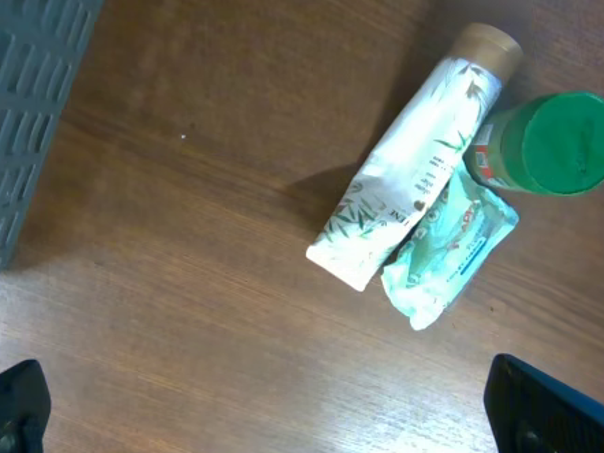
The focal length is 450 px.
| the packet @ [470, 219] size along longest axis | 4.7 in |
